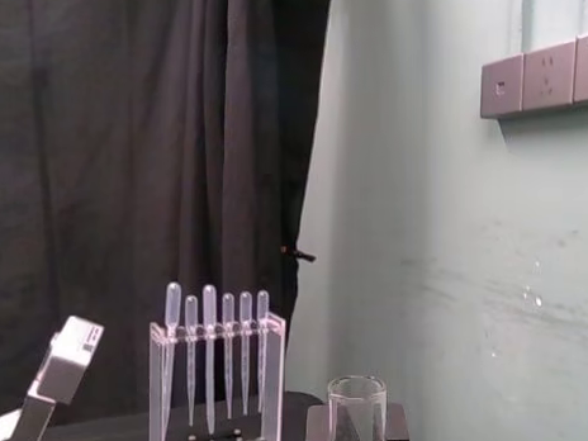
Report the depth difference of the surface at <28, 333> with respect to the surface at <257, 426>. -> roughly 44.8 centimetres
Who's closer to the camera, the surface at <235, 216> or the surface at <364, 327>? -> the surface at <235, 216>
Tell me the distance from the camera to the surface at <180, 5>. -> roughly 117.5 centimetres
Need depth of the surface at <121, 221> from the camera. -> roughly 119.6 centimetres
What distance is the surface at <12, 283> from the camera at? -> roughly 115.2 centimetres
